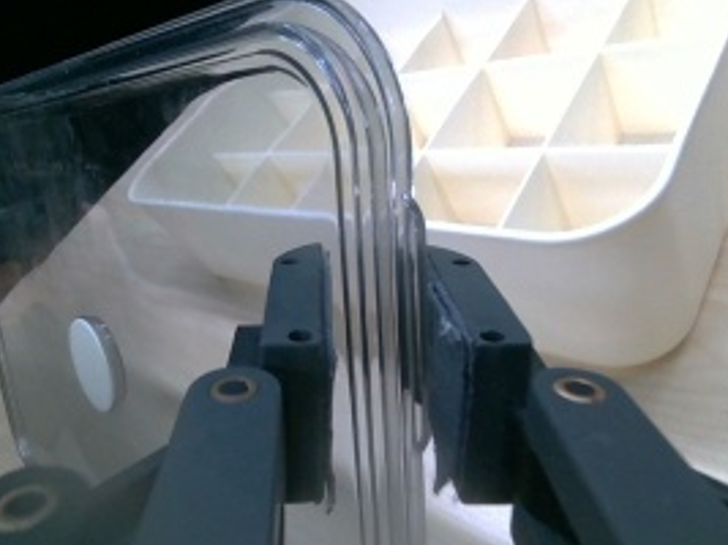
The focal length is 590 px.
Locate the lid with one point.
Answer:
[192, 205]

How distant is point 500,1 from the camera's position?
1.088 ft

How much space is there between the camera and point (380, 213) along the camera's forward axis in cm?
10.2

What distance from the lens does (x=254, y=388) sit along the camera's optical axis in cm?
7.0

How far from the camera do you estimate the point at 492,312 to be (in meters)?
0.085

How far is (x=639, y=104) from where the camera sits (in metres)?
0.267

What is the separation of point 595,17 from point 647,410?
0.684 ft

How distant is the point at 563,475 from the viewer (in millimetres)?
63

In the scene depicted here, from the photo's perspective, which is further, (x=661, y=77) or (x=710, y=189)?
(x=661, y=77)

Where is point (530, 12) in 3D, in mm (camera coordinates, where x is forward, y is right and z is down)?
(318, 88, -139)

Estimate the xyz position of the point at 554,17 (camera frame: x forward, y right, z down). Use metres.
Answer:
(0.321, 0.101, -0.137)

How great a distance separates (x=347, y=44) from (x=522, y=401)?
0.066 m

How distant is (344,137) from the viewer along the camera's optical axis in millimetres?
101

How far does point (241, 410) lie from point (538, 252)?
0.405 feet

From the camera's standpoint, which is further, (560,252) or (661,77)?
(661,77)

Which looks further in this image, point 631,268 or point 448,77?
point 448,77

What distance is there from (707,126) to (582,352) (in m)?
0.081

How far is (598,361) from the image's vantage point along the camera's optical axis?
211 millimetres
